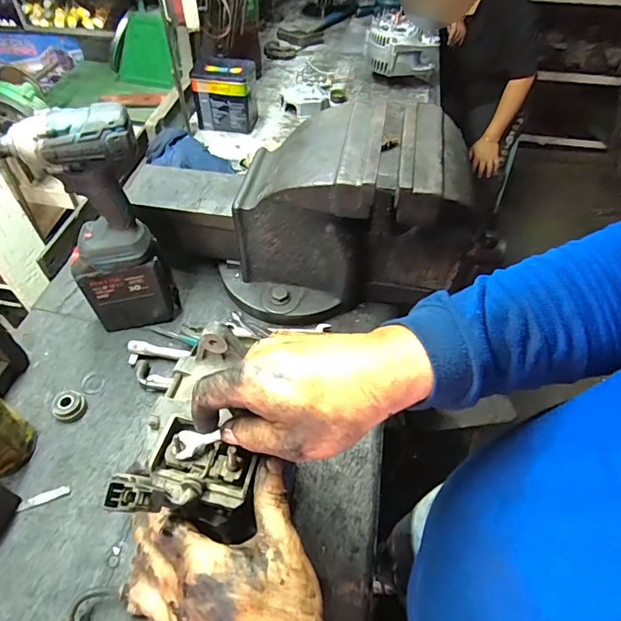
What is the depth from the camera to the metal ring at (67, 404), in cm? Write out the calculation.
Opposite edges: (51, 406), (87, 406)
Actual span across the line of sight ≈ 4.9 cm
Apparent span = 87 − 51 = 36 px
Focal length ≈ 440 px
Distance from the camera = focal length × actual span / apparent span = 440 × 4.9 / 36 = 59.9 cm
